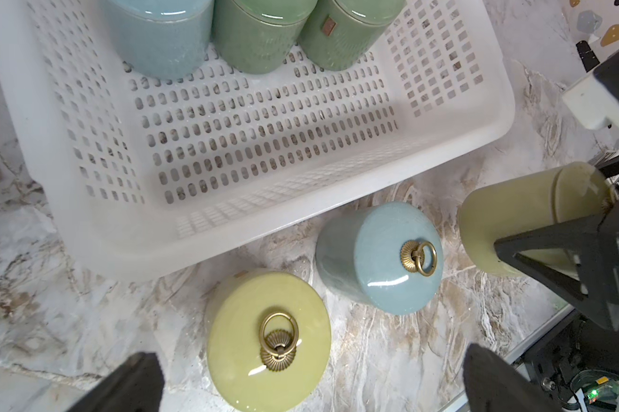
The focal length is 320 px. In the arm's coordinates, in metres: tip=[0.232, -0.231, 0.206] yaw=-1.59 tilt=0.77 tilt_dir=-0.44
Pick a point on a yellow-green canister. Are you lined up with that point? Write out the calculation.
Yellow-green canister: pixel (266, 343)
Where the gripper would land if lowered straight down: (250, 314)
Offset right in the image: about 0.009 m
Offset up in the image: about -0.015 m
Image right, in the arm's axes = (cos(yaw), sin(yaw)) = (cos(-1.59), sin(-1.59)) = (-0.019, -1.000)
Image up, in the arm's axes = (-sin(yaw), cos(yaw)) = (1.000, -0.019)
Move = offset right * image right + offset up * image up = 0.009 * (-0.019, -1.000) + (-0.015) * (1.000, -0.019) = (-0.015, -0.009) m
New position = tip + move = (0.232, -0.231) + (-0.015, -0.009) = (0.217, -0.240) m
Length of the move = sqrt((-0.015)^2 + (-0.009)^2) = 0.017 m
Lined up (within 0.02 m)? 0.017 < 0.02, so yes
